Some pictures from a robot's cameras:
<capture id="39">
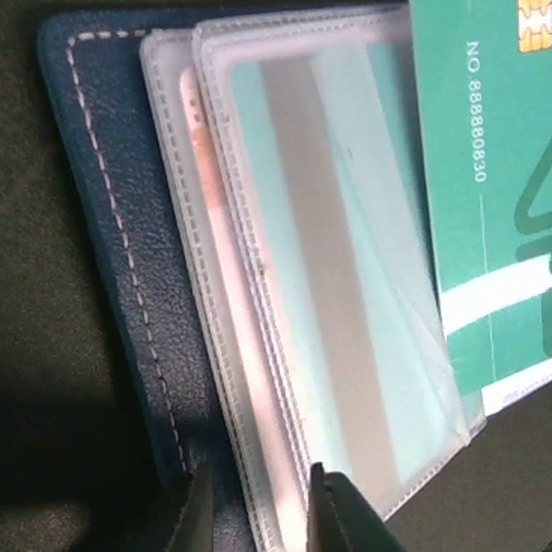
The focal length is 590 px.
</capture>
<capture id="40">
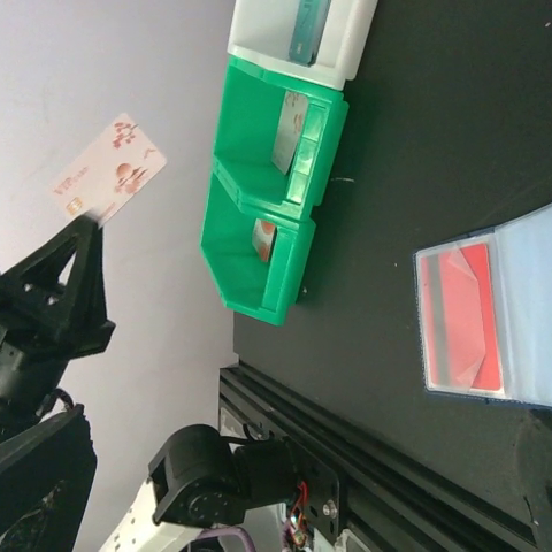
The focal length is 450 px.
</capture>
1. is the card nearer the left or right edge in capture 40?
Left.
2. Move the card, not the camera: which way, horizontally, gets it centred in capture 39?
Left.
